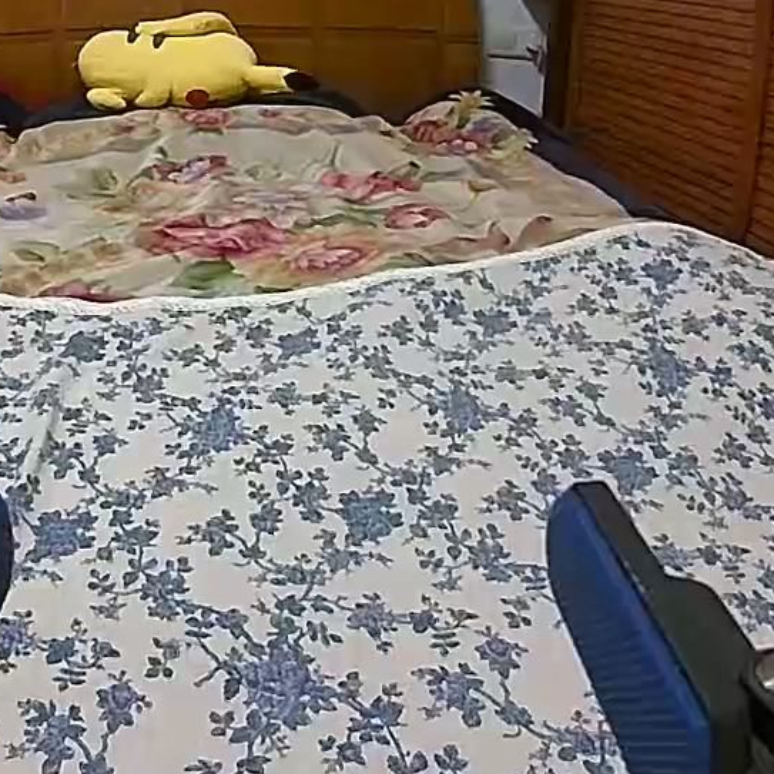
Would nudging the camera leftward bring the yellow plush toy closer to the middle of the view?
yes
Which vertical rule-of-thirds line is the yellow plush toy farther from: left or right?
right
